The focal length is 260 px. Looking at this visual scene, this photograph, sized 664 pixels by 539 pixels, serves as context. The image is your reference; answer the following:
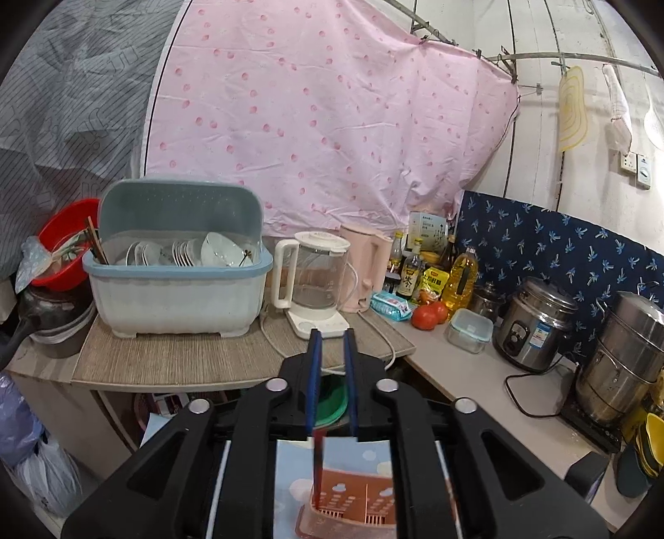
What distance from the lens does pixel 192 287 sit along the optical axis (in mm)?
415

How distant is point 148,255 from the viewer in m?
0.47

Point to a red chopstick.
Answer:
(318,469)

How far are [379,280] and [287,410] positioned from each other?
0.64 metres

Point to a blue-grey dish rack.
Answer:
(179,265)

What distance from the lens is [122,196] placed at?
0.41 meters

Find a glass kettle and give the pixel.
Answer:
[311,282]

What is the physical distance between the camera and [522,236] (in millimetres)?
847

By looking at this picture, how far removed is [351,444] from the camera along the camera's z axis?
0.39 m

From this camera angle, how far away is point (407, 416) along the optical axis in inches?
2.28

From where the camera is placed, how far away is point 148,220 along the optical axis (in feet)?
1.74

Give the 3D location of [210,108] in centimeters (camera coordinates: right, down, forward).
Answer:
(-31.9, -42.1, 51.3)

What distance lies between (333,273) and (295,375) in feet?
1.76

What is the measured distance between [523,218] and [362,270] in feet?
2.47

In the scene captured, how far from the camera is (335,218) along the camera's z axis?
2.754 feet

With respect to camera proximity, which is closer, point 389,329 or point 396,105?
point 389,329

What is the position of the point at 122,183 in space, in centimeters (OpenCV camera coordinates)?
(-44.5, -18.3, 38.2)

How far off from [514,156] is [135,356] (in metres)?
1.55

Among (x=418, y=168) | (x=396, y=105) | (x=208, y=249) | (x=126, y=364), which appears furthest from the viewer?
(x=418, y=168)

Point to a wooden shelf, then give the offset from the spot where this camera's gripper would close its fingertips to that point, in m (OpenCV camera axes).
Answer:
(187, 361), offset (-0.282, 0.144, 0.285)

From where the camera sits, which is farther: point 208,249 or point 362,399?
point 208,249
